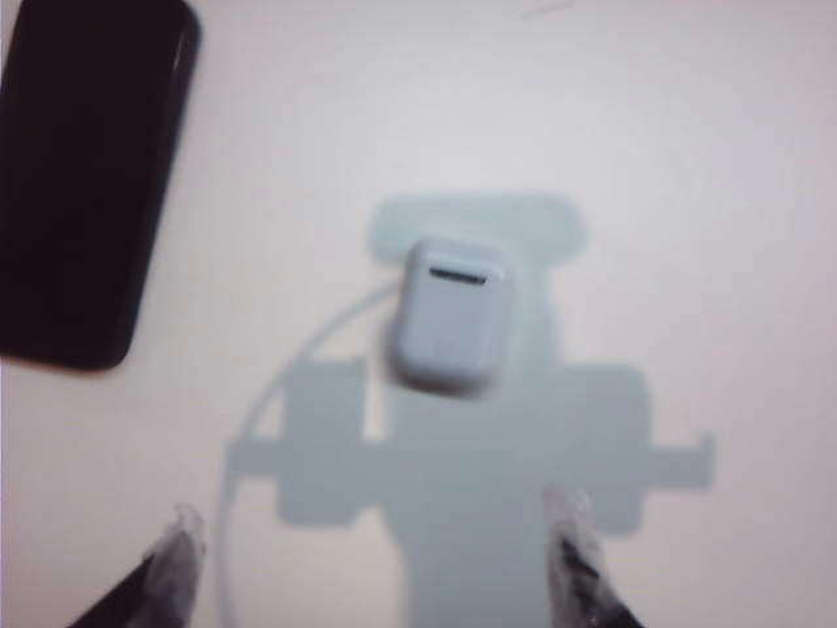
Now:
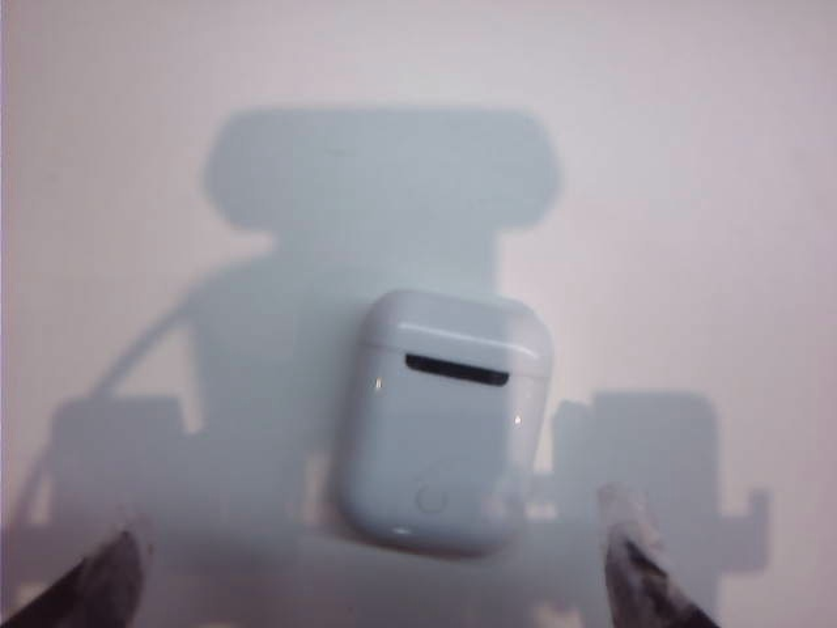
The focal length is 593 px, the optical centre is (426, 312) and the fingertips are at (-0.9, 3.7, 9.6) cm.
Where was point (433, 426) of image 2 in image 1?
[444, 308]
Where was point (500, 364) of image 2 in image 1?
[480, 273]
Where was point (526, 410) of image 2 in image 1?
[495, 300]
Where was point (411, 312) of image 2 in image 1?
[434, 247]
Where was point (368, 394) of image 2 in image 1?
[410, 291]
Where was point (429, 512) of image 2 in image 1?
[442, 355]
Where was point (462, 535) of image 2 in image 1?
[460, 371]
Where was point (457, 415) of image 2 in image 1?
[457, 301]
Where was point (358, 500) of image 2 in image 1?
[404, 348]
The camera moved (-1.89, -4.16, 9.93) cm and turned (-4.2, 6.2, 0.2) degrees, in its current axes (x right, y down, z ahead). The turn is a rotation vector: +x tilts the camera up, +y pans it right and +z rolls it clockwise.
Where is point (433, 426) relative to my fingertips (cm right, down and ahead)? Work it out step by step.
Match in image 1: (444, 308)
Lens distortion: small
With the camera's turn undone = (444, 308) rotated by (4.2, -6.2, -0.2) degrees = (380, 264)
Shift in y = 264 - 426 = -162 px
Pixels from centre = 264 - 312 = -48 px
Depth = (focal length * move down - pixels from centre * move ahead) / shift = (593 * (-4.16) - (-48) * 9.93) / (-162) = (-2466.88 - (-476.64)) / (-162) = -1990.24 / (-162) = 12.3 cm
Right of the camera = (x - centre x) * depth / focal length = (433 - 426) * 12.3 / 593 = 0.1 cm
Down from the camera = (y - centre y) * depth / focal length = (426 - 312) * 12.3 / 593 = 2.4 cm
From the fingertips = (right, down, depth) - fingertips = (0.1, 2.4, 12.3) - (-0.9, 3.7, 9.6) = (1.0, -1.3, 2.7) cm
Would closing now pinch that exact spot? no
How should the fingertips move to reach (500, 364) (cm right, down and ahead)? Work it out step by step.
Match in image 1: (480, 273)
Lens distortion: small
With the camera's turn undone = (480, 273) rotated by (4.2, -6.2, -0.2) degrees = (416, 229)
Shift in y = 229 - 364 = -135 px
Pixels from centre = 229 - 312 = -83 px
Depth = (focal length * move down - pixels from centre * move ahead) / shift = (593 * (-4.16) - (-83) * 9.93) / (-135) = (-2466.88 - (-824.19)) / (-135) = -1642.69 / (-135) = 12.2 cm
Right of the camera = (x - centre x) * depth / focal length = (500 - 426) * 12.2 / 593 = 1.5 cm
Down from the camera = (y - centre y) * depth / focal length = (364 - 312) * 12.2 / 593 = 1.1 cm
From the fingertips = (right, down, depth) - fingertips = (1.5, 1.1, 12.2) - (-0.9, 3.7, 9.6) = (2.4, -2.6, 2.6) cm
Would closing now pinch that exact spot? no
